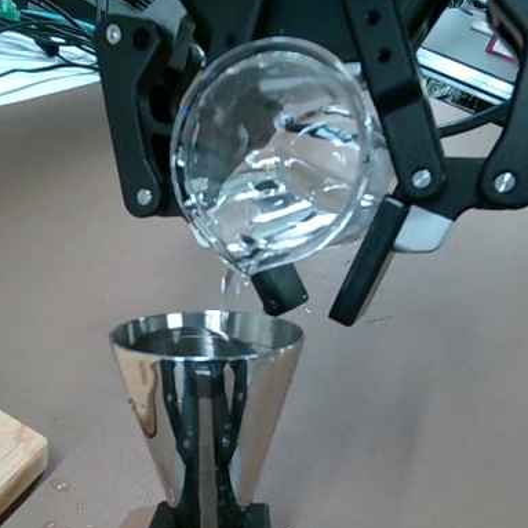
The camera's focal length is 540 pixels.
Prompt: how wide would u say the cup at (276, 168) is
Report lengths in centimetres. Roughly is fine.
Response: 6 centimetres.

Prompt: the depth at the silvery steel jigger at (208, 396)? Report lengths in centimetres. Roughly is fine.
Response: 11 centimetres.

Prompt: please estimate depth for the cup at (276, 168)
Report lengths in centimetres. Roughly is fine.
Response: 16 centimetres.

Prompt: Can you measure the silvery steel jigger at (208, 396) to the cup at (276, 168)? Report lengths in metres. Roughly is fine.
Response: 0.08 metres.

